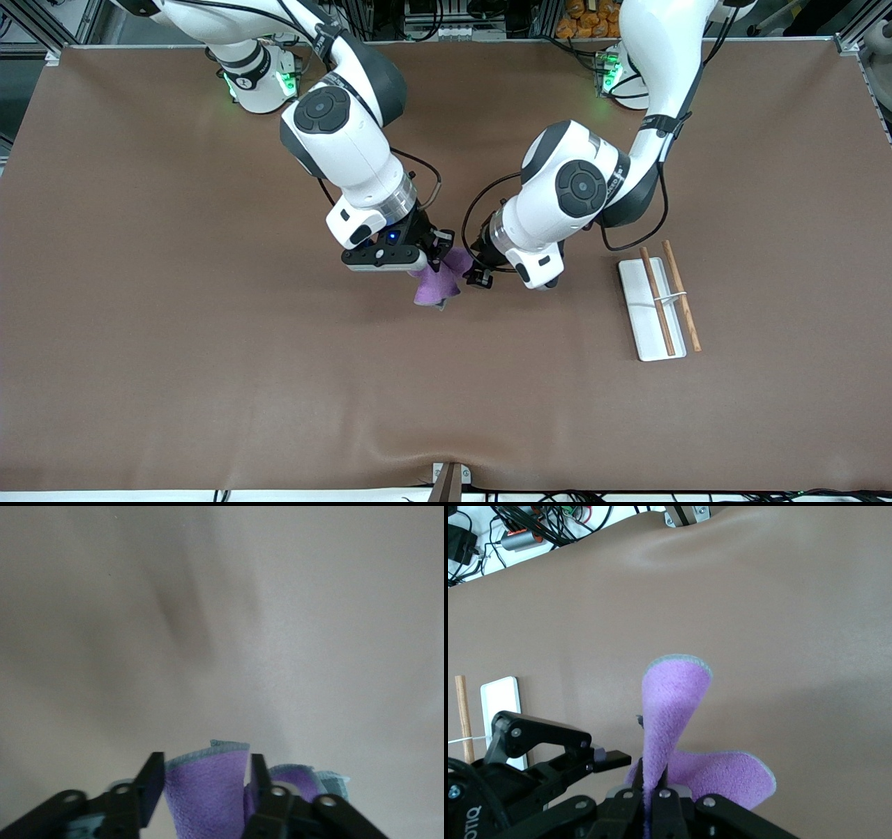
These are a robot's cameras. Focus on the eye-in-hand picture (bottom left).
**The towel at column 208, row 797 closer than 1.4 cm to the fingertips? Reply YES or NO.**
NO

